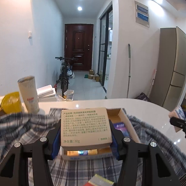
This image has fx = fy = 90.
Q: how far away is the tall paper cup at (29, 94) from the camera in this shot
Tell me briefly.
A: 32.7 cm, roughly.
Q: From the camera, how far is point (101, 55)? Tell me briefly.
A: Its depth is about 267.1 cm.
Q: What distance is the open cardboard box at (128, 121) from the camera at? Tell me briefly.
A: 32.1 cm, roughly.
